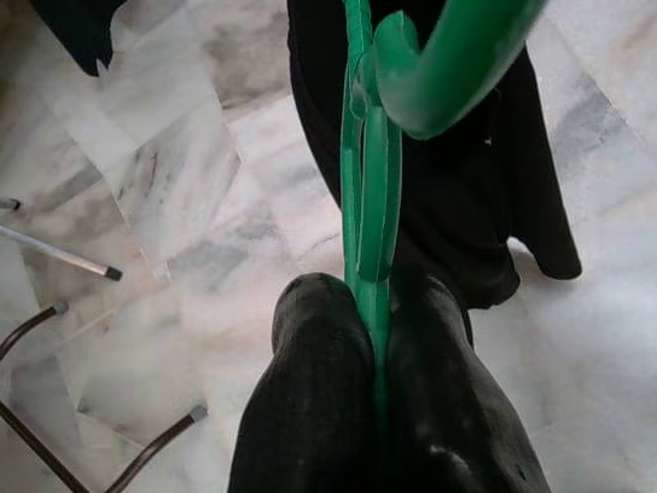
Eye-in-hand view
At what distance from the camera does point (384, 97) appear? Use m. 0.067 m
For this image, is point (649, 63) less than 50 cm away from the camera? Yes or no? No
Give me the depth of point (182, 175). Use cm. 106.5 cm
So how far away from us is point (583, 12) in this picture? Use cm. 85.8 cm
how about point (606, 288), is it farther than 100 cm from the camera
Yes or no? No
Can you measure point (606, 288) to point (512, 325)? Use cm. 14.5 cm
